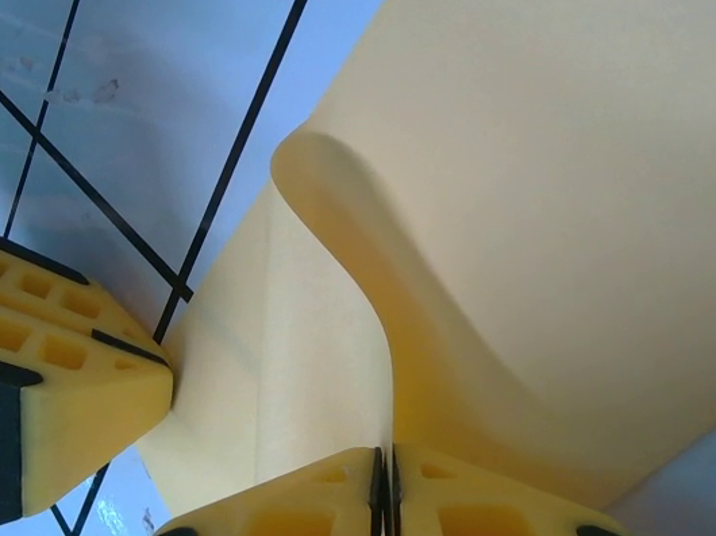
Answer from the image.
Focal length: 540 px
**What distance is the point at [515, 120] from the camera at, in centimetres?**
9 cm

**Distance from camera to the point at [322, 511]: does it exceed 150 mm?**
no

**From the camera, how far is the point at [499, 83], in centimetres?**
9 cm

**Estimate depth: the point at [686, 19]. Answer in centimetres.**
8 cm

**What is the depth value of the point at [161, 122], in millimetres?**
152 mm

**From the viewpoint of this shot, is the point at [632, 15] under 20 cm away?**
yes

